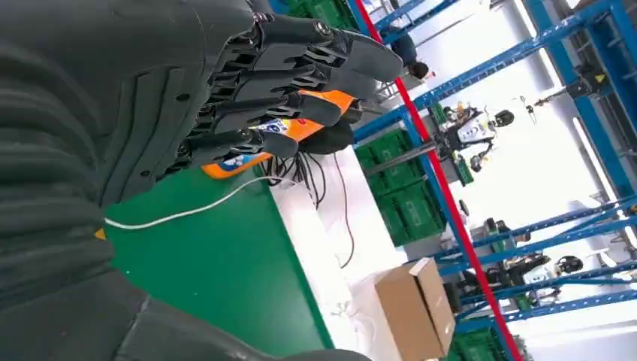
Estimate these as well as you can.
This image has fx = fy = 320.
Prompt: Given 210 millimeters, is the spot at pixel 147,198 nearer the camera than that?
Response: No

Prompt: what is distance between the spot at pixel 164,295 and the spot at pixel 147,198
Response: ~123 millimeters

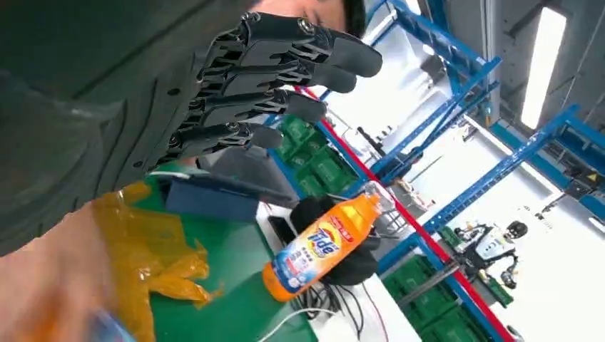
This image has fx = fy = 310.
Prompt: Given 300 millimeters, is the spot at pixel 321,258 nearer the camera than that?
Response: No

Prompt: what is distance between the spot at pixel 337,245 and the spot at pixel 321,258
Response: ~33 millimeters

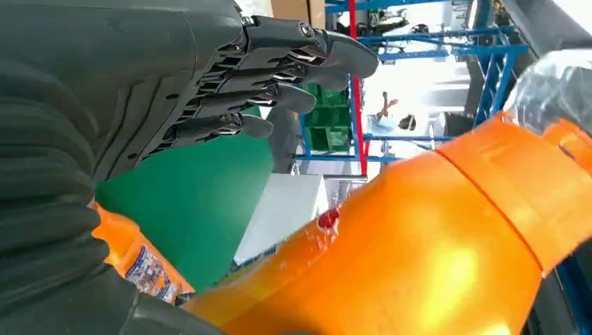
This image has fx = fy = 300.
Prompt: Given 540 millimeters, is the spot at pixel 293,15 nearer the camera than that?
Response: No

